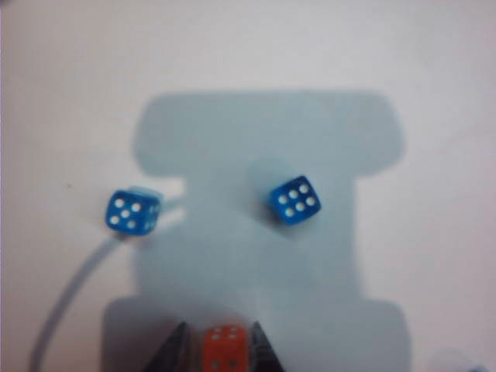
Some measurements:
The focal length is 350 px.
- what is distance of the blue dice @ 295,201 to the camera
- 100 millimetres
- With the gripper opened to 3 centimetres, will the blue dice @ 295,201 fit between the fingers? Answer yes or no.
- Yes
